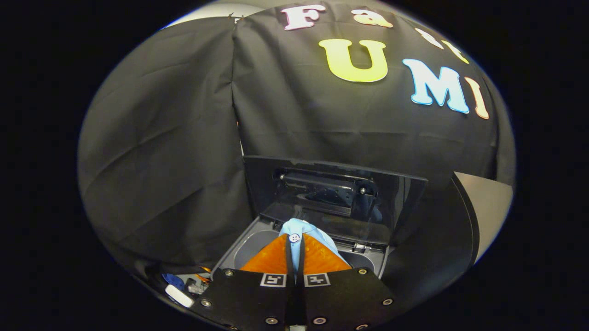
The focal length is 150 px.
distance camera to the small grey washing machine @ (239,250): 0.318 m.
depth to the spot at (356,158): 0.717 m.
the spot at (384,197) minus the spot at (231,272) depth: 0.166 m.
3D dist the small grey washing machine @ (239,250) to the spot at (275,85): 0.769 m.
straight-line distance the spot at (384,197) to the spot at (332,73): 0.650 m.
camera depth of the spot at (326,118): 0.659 m.
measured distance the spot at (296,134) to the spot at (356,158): 0.332 m.
